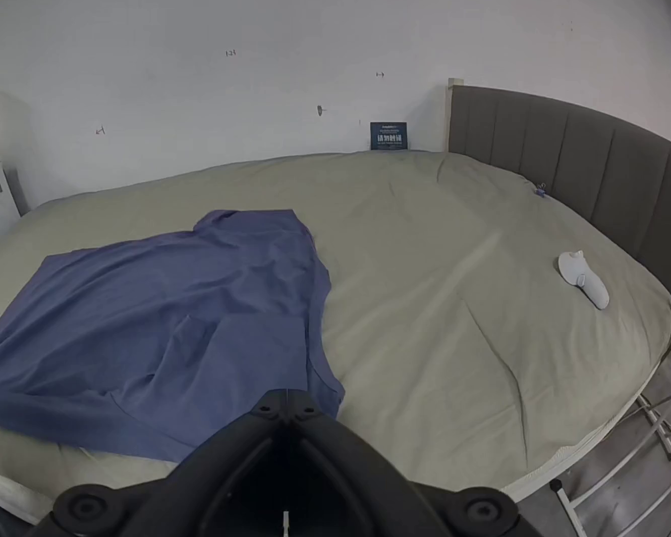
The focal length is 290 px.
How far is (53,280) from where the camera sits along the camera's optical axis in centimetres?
38.6

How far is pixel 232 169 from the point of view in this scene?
3.154 ft

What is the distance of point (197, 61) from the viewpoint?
850 millimetres

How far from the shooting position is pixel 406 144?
1240 millimetres

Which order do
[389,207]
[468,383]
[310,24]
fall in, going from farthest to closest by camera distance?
[310,24] → [389,207] → [468,383]

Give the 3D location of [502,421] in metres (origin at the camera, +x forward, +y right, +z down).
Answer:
(0.239, 0.177, 0.153)

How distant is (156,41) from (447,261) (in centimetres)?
128.8

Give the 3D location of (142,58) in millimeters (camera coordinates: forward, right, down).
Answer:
(768, -741, -869)

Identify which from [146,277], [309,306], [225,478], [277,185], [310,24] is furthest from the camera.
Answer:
[310,24]

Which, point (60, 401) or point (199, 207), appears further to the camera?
point (199, 207)

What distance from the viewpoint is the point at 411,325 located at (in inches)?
13.83

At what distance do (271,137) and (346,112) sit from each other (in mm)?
339

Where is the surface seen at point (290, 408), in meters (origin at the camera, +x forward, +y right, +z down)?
(0.090, -0.014, 0.048)

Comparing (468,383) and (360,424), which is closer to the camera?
(360,424)

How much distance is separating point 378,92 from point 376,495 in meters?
1.325

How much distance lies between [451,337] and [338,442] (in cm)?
30.1

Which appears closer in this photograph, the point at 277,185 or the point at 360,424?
the point at 360,424

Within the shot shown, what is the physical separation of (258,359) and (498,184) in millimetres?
806

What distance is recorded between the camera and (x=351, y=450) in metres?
0.068

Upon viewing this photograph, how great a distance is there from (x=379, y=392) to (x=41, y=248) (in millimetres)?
922

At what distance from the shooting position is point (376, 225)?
1.853 feet

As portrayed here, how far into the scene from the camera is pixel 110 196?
826 millimetres

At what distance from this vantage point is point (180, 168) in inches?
42.14
